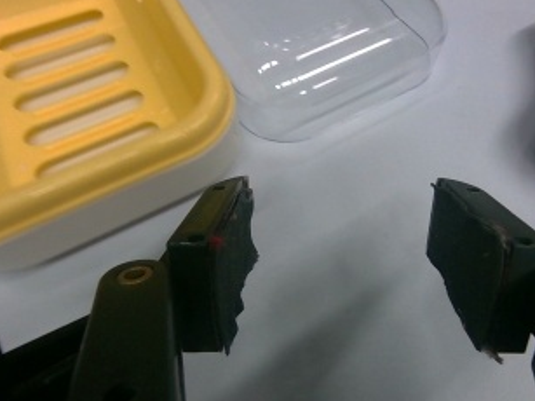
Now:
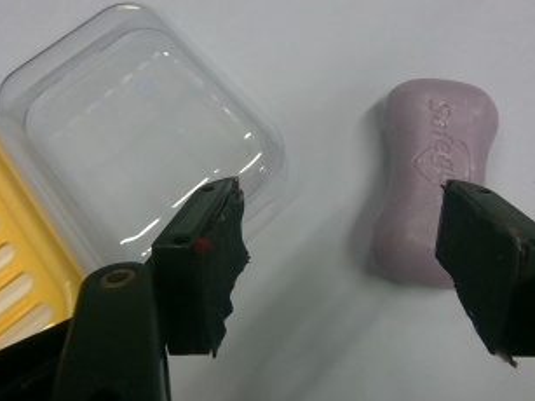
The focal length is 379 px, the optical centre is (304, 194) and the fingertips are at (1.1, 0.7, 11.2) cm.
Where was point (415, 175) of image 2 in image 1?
out of view
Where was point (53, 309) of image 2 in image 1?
[158, 129]
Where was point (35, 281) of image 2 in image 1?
[145, 100]
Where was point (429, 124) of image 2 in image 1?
out of view
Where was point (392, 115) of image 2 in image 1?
out of view
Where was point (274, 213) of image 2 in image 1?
[416, 99]
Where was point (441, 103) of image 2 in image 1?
out of view
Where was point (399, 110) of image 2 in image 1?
out of view
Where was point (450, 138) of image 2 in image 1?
out of view
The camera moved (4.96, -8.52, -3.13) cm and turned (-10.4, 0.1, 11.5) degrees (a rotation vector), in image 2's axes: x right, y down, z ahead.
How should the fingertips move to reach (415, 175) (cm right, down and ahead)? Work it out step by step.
In image 1: out of view, so can't triangulate
Depth by eye ≈ 15.1 cm
Right of the camera = (x - centre x) × depth / focal length = (415 - 304) × 15.1 / 379 = 4.4 cm
Down from the camera = (y - centre y) × depth / focal length = (175 - 194) × 15.1 / 379 = -0.8 cm
From the fingertips = (right, down, depth) - fingertips = (4.4, -0.8, 15.1) - (1.1, 0.7, 11.2) = (3.3, -1.5, 3.9) cm
Would closing now pinch that exact spot? no
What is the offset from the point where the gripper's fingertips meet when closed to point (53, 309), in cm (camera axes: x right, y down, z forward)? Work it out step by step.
In image 1: (158, 129)
Lens distortion: small
Without the rotation = (158, 129) rotated by (10.4, -0.1, -11.5) degrees = (134, 88)
Disparity in y = 88 - 309 = -221 px
Pixels from centre = 88 - 194 = -106 px
Depth = (focal length × move down - pixels from centre × move ahead) / disparity = (379 × (-8.52) - (-106) × (-3.13)) / (-221) = (-3229.08 - 331.78) / (-221) = -3560.86 / (-221) = 16.1 cm
Right of the camera = (x - centre x) × depth / focal length = (53 - 304) × 16.1 / 379 = -10.7 cm
Down from the camera = (y - centre y) × depth / focal length = (309 - 194) × 16.1 / 379 = 4.9 cm
From the fingertips = (right, down, depth) - fingertips = (-10.7, 4.9, 16.1) - (1.1, 0.7, 11.2) = (-11.8, 4.2, 4.9) cm
Would closing now pinch that exact spot? no
